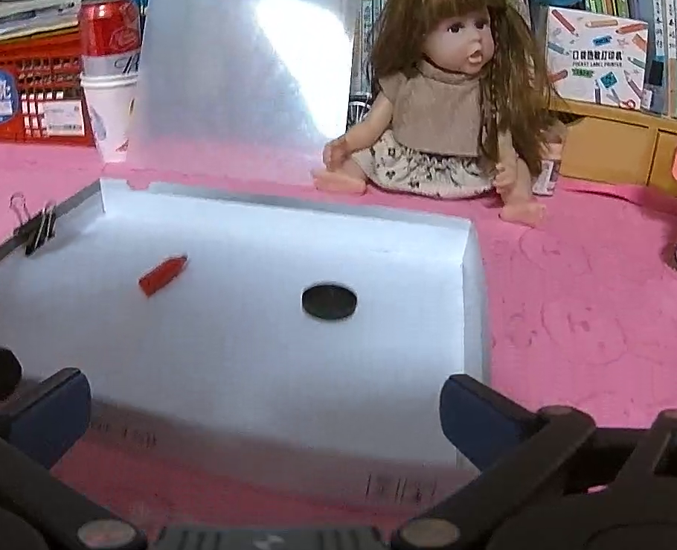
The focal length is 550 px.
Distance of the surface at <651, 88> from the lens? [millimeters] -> 510 millimetres
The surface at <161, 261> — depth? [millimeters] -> 373 millimetres
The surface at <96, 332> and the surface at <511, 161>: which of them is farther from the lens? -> the surface at <511, 161>
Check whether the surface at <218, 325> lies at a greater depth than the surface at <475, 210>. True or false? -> false
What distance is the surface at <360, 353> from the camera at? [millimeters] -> 305 millimetres
